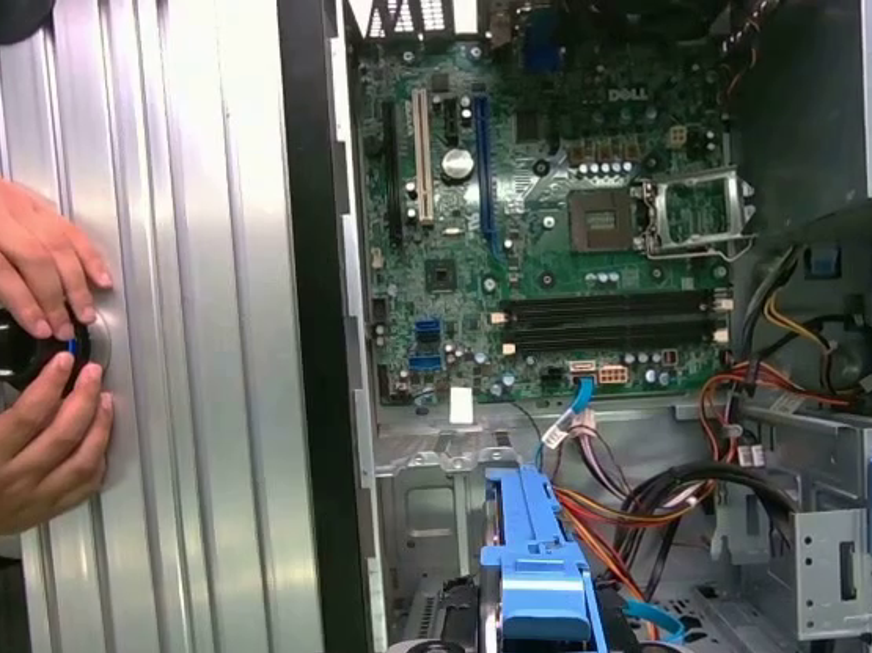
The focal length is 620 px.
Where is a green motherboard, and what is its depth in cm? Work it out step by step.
Pixel: (516, 283)
Endpoints: (539, 60), (553, 394)
Size in the image = sqrt((553 - 539)^2 + (394 - 60)^2) = 334 px
Physical size ≈ 22.3 cm
Depth = focal length * physical size / size in the image = 620 * 22.3 / 334 = 41.4 cm
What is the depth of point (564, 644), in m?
0.119
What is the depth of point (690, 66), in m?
0.412
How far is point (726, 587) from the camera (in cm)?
44.5
